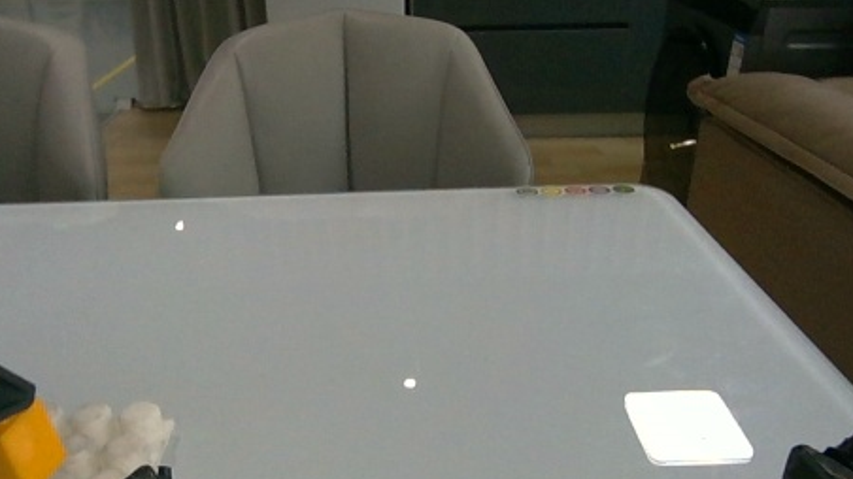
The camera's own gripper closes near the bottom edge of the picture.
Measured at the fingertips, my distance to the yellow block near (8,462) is 0.340 meters.
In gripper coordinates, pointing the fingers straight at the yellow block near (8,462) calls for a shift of 0.195 meters left and 0.187 meters down.
